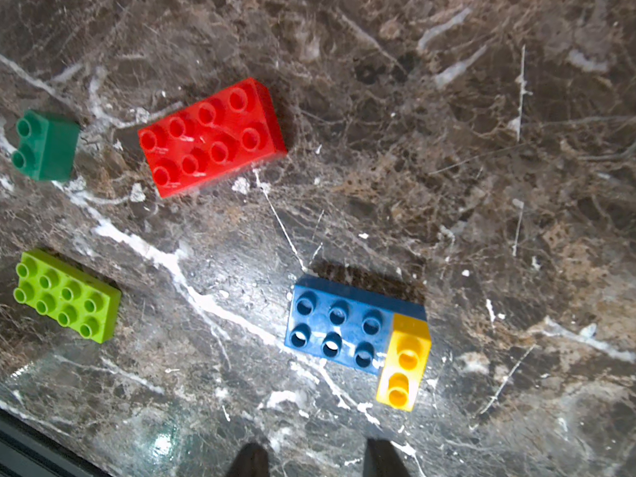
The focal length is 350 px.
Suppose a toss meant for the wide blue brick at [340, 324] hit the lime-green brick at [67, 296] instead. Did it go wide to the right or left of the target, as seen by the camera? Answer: Left
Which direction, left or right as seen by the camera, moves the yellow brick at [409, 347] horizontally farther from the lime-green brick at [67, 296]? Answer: Right
